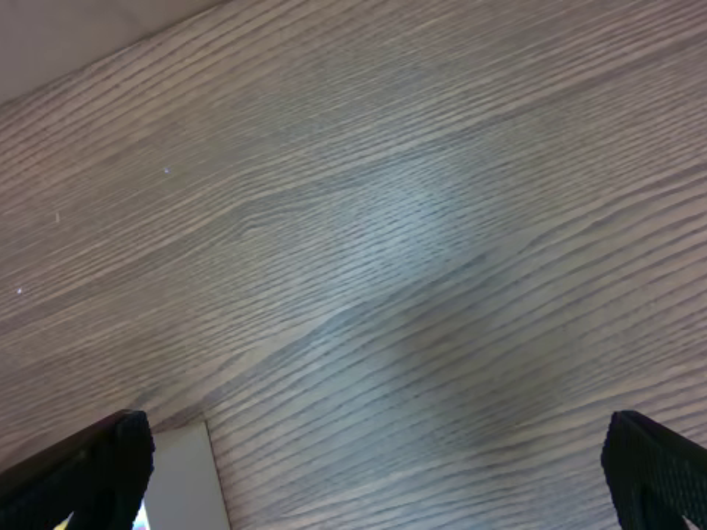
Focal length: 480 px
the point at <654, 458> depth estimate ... 8 cm
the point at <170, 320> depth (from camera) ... 36 cm
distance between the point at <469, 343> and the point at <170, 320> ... 22 cm
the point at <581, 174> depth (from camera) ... 33 cm
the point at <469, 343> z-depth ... 33 cm
